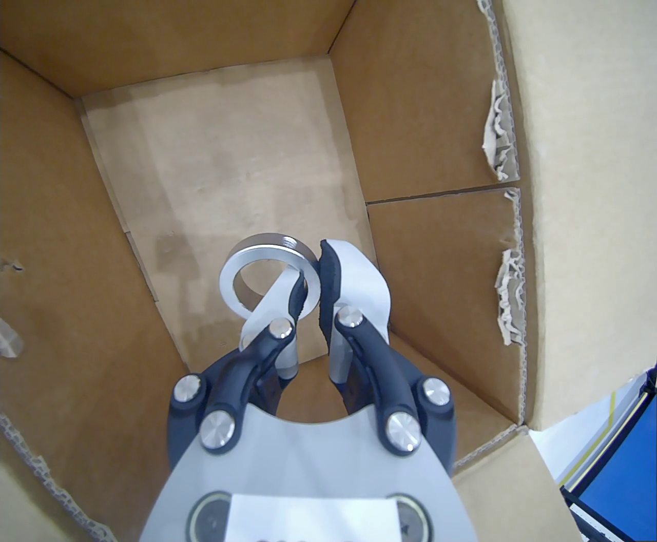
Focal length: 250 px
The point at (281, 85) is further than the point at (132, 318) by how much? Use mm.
35 millimeters.
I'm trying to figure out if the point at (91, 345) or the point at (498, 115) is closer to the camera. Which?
The point at (498, 115).
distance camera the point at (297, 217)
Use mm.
238 millimeters.
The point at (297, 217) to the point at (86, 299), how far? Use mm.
165 millimeters.
